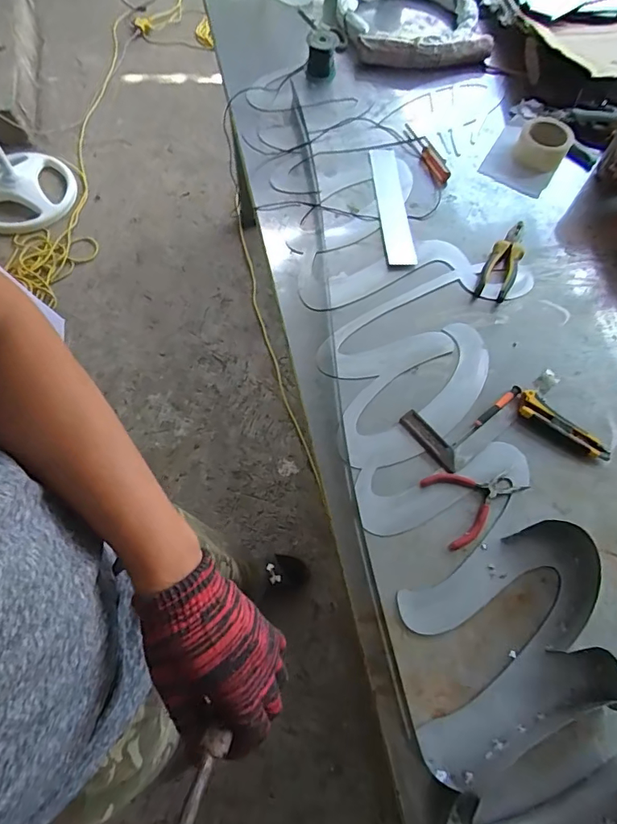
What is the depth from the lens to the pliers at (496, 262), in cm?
86.5
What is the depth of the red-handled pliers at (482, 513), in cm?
68.7
